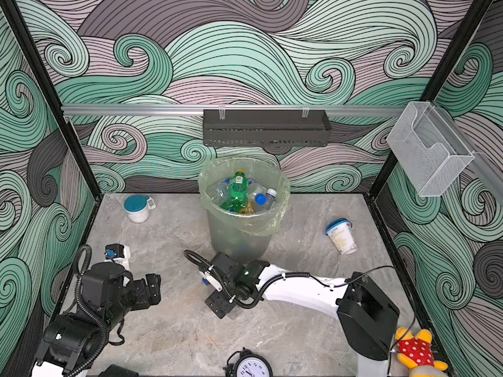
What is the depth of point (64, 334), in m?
0.444
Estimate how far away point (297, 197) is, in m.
1.227
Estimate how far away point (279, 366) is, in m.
0.807
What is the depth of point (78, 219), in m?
1.130
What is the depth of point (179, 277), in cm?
98.5
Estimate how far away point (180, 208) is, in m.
1.190
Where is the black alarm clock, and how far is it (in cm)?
(250, 374), 76.6 cm
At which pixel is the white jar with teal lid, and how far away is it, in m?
(137, 207), 1.084 m
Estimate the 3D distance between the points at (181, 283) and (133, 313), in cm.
17.4
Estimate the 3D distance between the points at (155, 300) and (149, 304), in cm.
1.9
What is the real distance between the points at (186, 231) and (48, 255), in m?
0.465
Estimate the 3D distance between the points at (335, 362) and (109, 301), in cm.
65.2
